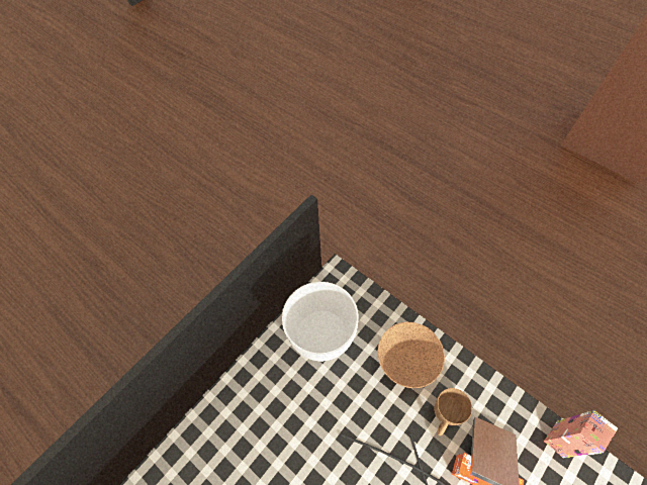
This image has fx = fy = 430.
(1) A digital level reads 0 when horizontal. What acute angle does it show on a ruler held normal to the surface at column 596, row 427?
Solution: 90°
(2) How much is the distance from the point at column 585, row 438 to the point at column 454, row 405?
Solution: 10.1 inches
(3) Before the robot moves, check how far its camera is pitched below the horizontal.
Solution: 60°
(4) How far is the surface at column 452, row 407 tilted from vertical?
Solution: 90°
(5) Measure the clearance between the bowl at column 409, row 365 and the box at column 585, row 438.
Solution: 9.9 inches
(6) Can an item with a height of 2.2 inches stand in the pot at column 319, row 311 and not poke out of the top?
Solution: Yes
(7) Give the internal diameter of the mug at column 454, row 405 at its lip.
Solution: 2.7 inches
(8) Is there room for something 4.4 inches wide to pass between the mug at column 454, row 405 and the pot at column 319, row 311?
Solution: Yes
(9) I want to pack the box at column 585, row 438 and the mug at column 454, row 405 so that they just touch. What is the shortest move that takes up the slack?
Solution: 6.7 inches
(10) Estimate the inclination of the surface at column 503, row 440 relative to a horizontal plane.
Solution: 36°
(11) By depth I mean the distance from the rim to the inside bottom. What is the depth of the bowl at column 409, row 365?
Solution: 2.4 inches
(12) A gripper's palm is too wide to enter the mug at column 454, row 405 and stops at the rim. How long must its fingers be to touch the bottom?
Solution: 2.4 inches
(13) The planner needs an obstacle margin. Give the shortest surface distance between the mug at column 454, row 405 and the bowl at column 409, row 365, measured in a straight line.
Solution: 1.0 inches
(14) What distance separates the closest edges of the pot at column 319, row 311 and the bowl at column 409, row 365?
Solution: 2.3 inches
